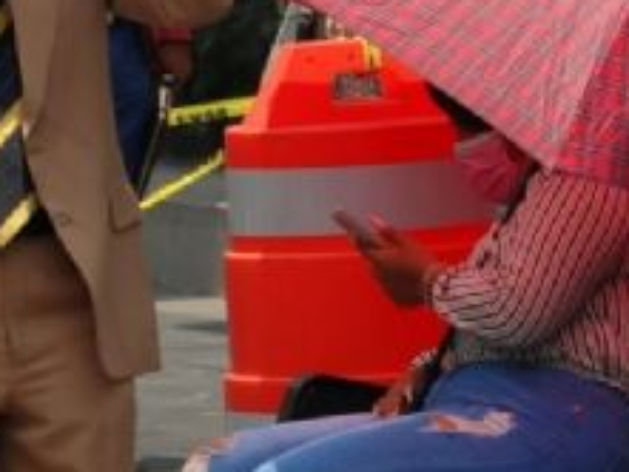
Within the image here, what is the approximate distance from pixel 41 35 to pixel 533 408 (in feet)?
3.71

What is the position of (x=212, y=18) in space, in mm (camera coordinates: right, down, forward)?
(-157, -335, 11370)

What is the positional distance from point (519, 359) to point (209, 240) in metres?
15.8

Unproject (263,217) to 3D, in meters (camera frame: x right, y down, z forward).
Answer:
(-0.09, -0.03, 12.92)

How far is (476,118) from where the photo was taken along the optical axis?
39.0ft

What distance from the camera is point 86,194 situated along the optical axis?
11.1m

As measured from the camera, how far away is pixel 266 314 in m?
12.9

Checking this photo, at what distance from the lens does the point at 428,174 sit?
42.2 ft

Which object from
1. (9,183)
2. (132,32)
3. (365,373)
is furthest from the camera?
(132,32)

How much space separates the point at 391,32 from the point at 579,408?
784 millimetres

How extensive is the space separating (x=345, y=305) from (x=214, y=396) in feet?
30.3

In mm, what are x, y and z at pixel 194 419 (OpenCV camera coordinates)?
(-342, 525, 21169)

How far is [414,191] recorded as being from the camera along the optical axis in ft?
42.1

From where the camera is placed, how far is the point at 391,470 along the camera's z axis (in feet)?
38.0

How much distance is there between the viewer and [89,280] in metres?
11.0

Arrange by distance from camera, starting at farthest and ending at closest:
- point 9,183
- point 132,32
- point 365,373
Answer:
1. point 132,32
2. point 365,373
3. point 9,183

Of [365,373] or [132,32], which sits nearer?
[365,373]

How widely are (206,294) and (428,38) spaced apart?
16.6m

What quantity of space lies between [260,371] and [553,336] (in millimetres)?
1318

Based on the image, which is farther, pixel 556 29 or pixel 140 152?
pixel 140 152

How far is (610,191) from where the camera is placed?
11.7 meters

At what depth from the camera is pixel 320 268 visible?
12.8 m
